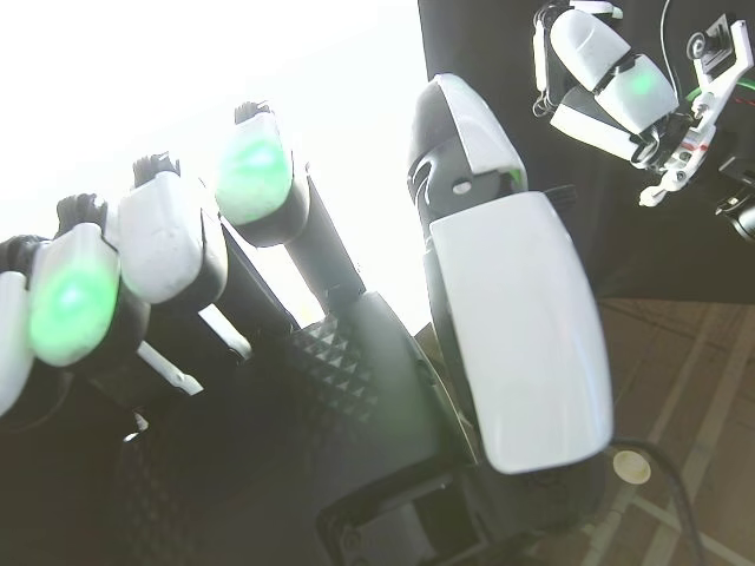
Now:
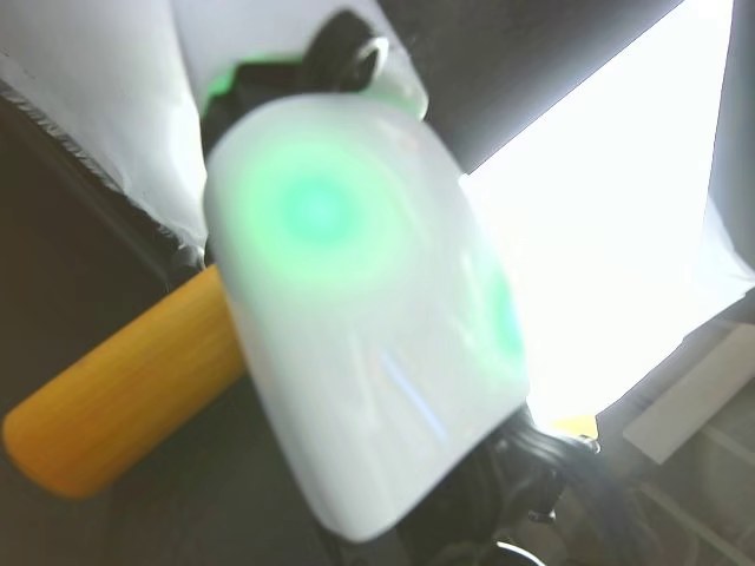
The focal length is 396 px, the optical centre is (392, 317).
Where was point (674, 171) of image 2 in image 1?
[401, 125]
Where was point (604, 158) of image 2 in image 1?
[326, 98]
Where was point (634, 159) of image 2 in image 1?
[358, 105]
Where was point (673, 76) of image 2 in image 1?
[374, 35]
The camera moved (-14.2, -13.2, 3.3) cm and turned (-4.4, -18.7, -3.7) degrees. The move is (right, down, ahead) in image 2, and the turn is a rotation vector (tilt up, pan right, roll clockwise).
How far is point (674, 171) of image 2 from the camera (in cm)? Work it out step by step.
In image 1: (401, 125)
Lens distortion: too large to triangulate
Estimated depth ≈ 47.0 cm
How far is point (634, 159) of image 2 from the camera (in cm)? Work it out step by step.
In image 1: (358, 105)
Lens distortion: too large to triangulate
Estimated depth ≈ 43.7 cm
